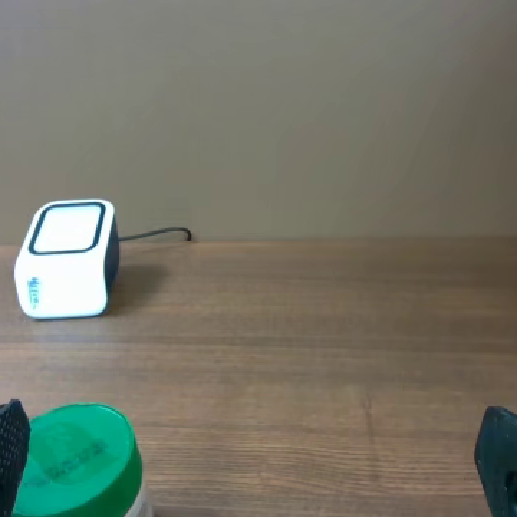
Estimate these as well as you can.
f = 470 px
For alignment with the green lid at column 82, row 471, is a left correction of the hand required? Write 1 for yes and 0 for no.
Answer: 1
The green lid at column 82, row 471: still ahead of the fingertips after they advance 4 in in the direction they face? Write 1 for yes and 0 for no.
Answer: 0
